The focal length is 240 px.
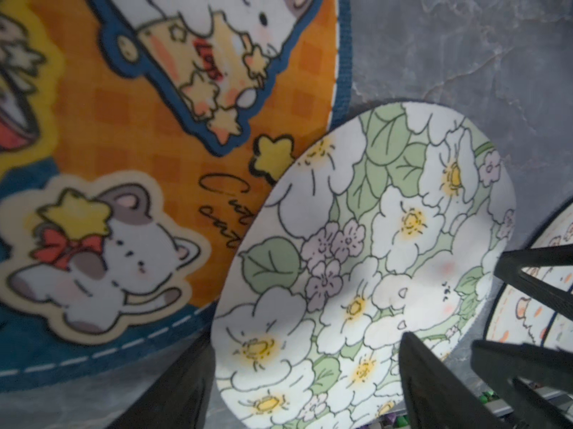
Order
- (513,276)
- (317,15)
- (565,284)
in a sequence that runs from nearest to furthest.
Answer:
(317,15) < (513,276) < (565,284)

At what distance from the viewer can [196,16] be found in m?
0.06

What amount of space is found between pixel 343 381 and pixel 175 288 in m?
0.11

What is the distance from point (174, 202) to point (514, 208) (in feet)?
0.61

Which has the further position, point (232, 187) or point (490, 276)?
point (490, 276)

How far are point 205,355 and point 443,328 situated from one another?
15.2 centimetres

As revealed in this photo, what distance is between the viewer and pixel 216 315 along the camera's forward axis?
91 mm

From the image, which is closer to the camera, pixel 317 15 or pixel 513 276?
pixel 317 15

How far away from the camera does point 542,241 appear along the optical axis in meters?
0.17

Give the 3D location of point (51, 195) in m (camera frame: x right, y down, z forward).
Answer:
(-0.061, -0.005, 0.066)

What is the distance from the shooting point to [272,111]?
0.252ft

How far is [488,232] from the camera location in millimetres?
140

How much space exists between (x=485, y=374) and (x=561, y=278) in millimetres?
194

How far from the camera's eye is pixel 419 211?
11.2 centimetres

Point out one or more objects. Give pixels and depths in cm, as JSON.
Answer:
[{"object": "blue-and-orange cat coaster", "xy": [102, 149], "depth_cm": 6.6}, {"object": "flower coaster", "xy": [362, 238], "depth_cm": 10.4}]

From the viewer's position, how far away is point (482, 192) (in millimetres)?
126

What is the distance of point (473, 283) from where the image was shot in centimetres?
15.3

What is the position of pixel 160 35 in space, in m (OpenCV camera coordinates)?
(-0.032, -0.043, 0.063)
